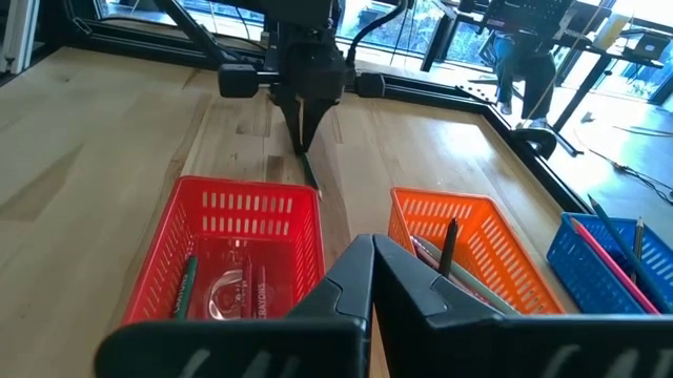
### Using depth, how far is the red bin at pixel (237, 247) from the spot at (70, 354) in centimetres? Use a full sentence.
A string stretched from the red bin at pixel (237, 247) to the spot at (70, 354) would measure 12.7 cm.

### Using depth, how far is the spot at (26, 133) from the spot at (543, 285) in centimetres? Use a full sentence.
A string stretched from the spot at (26, 133) to the spot at (543, 285) would measure 51.1 cm.

### Using depth, how far is the spot at (101, 112) from the spot at (516, 294) in centimetres? Use a full sentence.
A string stretched from the spot at (101, 112) to the spot at (516, 294) would measure 48.7 cm.

### Using depth, how far is the spot at (492, 72) from the spot at (653, 172) in centimetres? Use a full sentence.
A string stretched from the spot at (492, 72) to the spot at (653, 172) would measure 156.8 cm.

### Depth to the spot at (26, 133), please. [centimetres] Use a full sentence.
The spot at (26, 133) has a depth from the camera of 34.7 cm.

